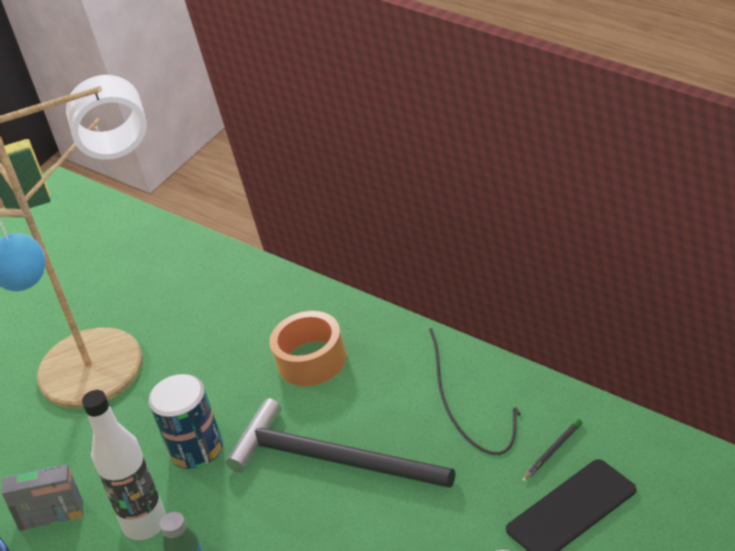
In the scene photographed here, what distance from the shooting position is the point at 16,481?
109.43 inches

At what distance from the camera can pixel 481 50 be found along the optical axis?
3.10m

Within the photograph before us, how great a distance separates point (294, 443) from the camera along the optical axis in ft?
9.19

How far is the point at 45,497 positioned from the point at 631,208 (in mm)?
941

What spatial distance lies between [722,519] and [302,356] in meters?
0.62

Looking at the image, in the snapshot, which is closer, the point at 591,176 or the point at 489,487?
the point at 489,487

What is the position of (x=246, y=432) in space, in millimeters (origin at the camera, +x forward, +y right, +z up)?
(2831, -158, -205)

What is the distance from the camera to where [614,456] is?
2.70 m

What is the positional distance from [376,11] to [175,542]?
96.0 centimetres

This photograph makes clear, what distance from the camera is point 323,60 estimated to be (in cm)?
337.5

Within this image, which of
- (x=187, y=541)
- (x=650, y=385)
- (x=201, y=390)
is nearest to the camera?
(x=187, y=541)

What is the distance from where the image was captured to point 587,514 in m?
2.63

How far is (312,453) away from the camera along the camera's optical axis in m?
2.79

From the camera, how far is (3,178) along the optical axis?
2.86 metres

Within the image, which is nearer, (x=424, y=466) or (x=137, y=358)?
(x=424, y=466)

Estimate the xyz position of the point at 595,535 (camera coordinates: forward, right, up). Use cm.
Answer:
(261.5, 27.7, -31.5)

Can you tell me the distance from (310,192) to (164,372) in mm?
746
